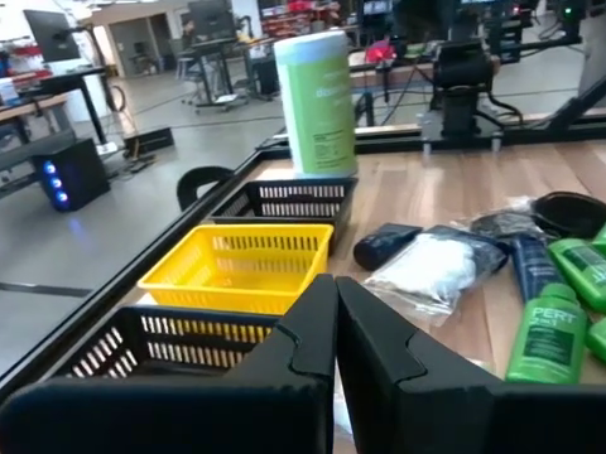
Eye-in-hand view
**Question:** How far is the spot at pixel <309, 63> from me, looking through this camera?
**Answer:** Around 57.0 centimetres.

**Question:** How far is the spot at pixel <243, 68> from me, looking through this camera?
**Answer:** Around 610.3 centimetres.

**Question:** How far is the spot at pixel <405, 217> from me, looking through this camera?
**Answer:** Around 50.6 centimetres.

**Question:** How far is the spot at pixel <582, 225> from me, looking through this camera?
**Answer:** Around 40.9 centimetres.

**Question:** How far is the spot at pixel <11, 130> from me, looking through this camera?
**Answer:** Around 367.4 centimetres.

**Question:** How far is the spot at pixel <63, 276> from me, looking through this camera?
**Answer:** Around 231.9 centimetres.

